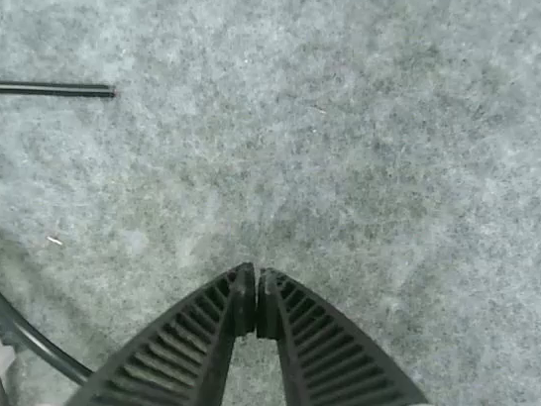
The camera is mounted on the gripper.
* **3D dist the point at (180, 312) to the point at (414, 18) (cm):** 11.8
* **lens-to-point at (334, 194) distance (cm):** 14.0
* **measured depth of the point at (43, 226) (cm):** 13.8
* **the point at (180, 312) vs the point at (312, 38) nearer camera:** point at (180, 312)
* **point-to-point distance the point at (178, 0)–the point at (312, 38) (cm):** 4.4
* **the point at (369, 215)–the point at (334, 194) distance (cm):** 1.3
